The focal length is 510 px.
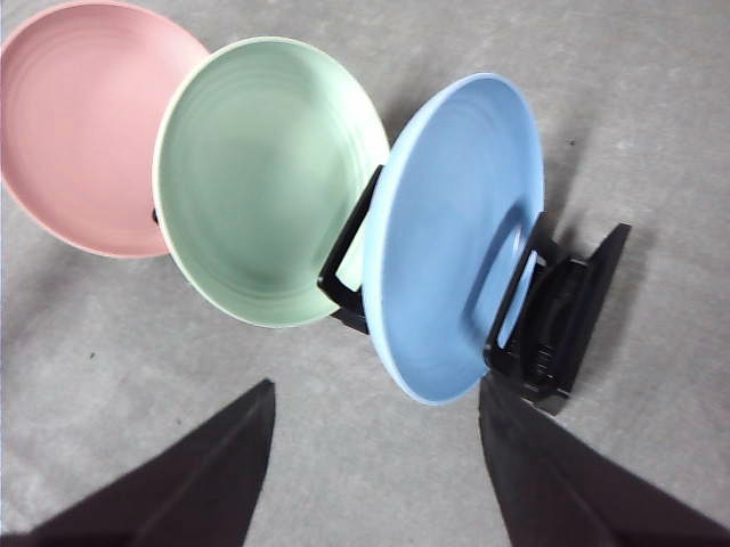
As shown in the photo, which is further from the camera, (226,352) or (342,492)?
(226,352)

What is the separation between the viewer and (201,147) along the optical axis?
33.3 centimetres

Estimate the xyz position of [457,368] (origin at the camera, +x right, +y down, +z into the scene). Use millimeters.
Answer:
(56, 65, 343)

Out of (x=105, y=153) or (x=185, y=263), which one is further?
(x=105, y=153)

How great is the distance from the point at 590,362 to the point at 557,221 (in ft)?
0.38

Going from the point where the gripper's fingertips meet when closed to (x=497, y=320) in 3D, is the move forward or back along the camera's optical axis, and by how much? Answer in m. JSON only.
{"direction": "forward", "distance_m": 0.200}

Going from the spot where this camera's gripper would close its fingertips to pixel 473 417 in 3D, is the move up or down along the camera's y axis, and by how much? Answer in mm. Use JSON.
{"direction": "down", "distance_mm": 77}

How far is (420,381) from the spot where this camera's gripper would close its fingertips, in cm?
18.3

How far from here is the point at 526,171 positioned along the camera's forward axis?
36.4 centimetres

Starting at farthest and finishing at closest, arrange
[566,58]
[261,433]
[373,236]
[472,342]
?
[566,58] → [472,342] → [373,236] → [261,433]

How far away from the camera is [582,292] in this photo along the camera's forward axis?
1.134ft

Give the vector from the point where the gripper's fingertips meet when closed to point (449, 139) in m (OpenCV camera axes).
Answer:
(0.044, -0.108, 0.181)

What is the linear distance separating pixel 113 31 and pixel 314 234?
0.22 metres

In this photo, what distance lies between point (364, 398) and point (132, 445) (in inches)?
7.70

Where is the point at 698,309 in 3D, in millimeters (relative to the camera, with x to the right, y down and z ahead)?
(235, 27, 374)

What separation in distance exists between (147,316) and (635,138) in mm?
452

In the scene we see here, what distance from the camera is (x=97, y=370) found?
17.90 inches

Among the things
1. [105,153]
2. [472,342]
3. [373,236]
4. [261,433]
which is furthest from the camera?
[105,153]

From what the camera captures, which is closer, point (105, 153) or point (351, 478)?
point (351, 478)

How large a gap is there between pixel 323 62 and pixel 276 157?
77mm

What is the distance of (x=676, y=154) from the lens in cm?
42.2

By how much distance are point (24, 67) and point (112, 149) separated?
0.264 ft

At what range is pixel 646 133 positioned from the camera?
1.427 ft

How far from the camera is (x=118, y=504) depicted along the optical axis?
7.4 cm

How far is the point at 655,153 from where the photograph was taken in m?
0.43

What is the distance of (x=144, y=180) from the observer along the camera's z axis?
1.442ft

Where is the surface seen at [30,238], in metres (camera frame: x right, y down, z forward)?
(-0.353, -0.034, 0.530)
